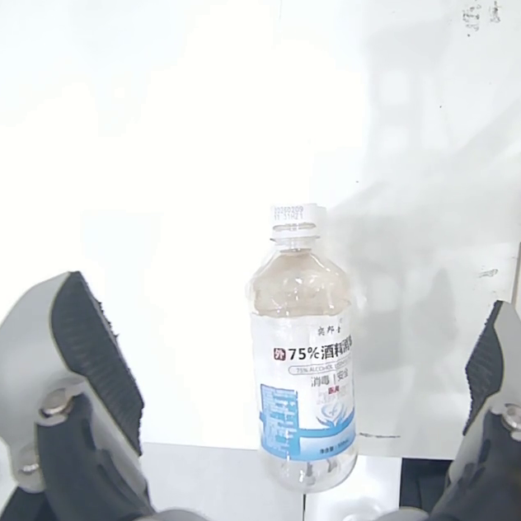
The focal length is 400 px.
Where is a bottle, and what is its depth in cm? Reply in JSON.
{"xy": [299, 295], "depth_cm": 21.5}
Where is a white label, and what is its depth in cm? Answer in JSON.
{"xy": [303, 359], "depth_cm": 21.5}
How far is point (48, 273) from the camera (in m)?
0.292
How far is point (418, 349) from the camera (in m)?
0.290
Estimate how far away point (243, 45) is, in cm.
25.2
